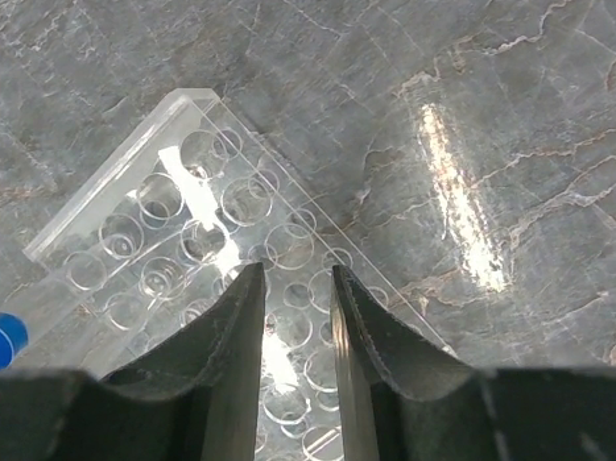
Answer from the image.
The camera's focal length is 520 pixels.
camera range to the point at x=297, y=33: 17.1 cm.
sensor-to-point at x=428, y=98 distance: 17.1 cm.
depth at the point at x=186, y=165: 18.5 cm.
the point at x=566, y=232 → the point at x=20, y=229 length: 20.4 cm.
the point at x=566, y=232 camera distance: 17.8 cm.
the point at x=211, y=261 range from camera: 19.4 cm.
